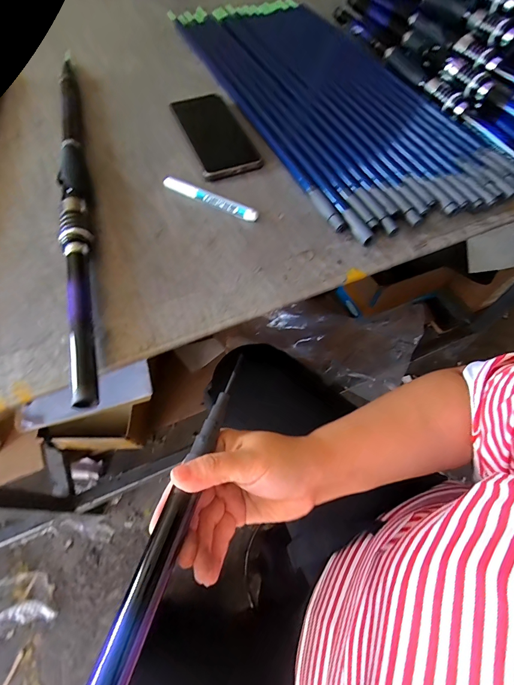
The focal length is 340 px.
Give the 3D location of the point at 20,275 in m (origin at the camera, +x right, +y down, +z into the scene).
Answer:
(-0.235, -0.067, 0.336)

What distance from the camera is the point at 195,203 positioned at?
1.256ft

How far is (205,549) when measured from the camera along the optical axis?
0.699 ft

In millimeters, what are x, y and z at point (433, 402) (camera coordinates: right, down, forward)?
(161, 55, 309)

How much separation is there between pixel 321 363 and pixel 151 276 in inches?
27.30

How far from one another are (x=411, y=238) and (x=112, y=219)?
32.7 cm

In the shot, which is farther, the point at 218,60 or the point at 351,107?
the point at 218,60

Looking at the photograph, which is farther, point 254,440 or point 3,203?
point 3,203

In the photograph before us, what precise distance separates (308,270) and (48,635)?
42.67 inches

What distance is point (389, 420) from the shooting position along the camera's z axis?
0.295 metres

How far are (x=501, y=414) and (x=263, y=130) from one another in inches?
16.48

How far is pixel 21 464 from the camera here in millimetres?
915

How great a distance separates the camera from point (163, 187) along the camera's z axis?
1.304ft

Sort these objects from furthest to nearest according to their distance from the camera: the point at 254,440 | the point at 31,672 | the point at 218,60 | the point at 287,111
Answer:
the point at 31,672 > the point at 218,60 > the point at 287,111 > the point at 254,440

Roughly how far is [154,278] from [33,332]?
0.389 feet

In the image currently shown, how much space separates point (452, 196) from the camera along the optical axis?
0.378 meters

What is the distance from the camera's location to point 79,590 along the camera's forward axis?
0.871 metres

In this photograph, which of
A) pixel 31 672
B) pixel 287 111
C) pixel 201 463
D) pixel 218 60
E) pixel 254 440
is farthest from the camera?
pixel 31 672

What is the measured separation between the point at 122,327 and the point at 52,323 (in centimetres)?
6.5

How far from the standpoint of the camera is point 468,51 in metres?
0.477

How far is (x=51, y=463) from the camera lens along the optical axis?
2.740ft

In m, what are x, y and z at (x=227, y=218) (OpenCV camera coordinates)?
(-0.033, -0.137, 0.374)

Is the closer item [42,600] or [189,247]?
[189,247]
